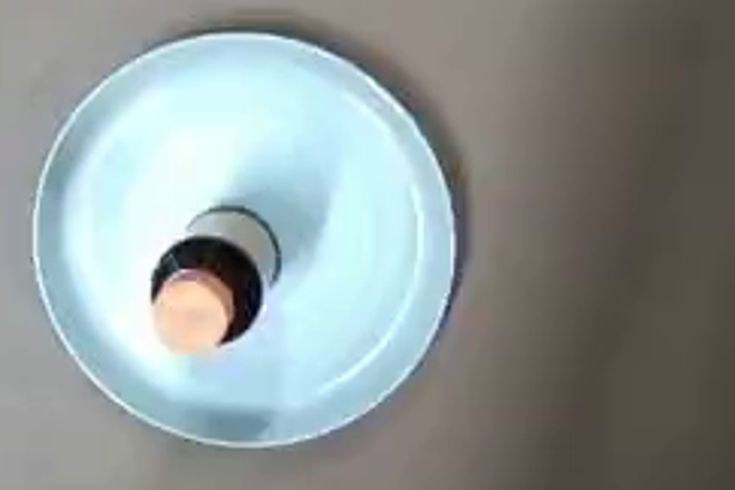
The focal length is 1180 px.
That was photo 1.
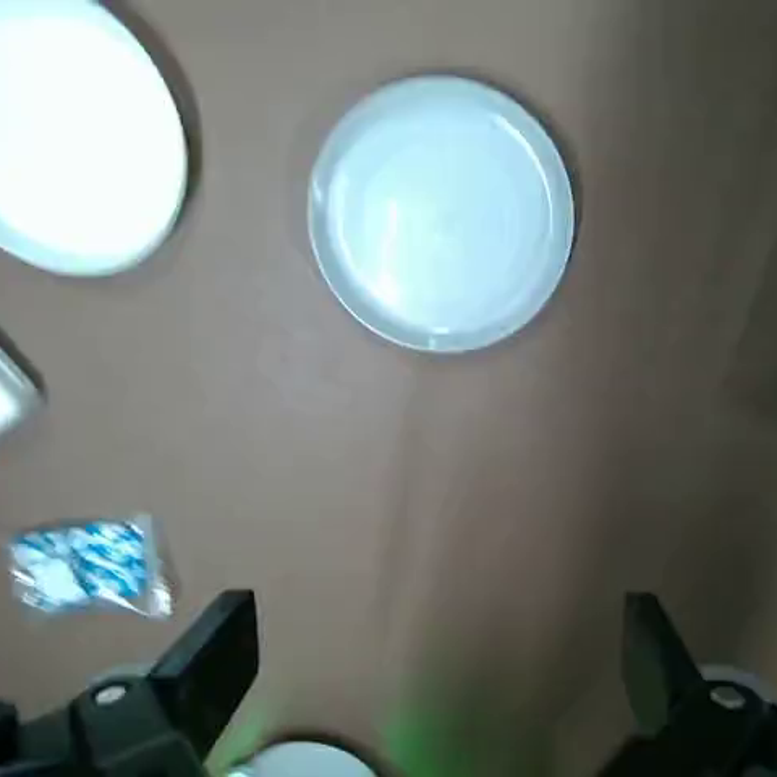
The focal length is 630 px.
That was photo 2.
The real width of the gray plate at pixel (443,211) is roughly 19 centimeters.
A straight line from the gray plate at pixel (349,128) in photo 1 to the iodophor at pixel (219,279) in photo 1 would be 11 centimeters long.
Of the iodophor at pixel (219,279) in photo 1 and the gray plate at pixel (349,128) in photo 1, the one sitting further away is the gray plate.
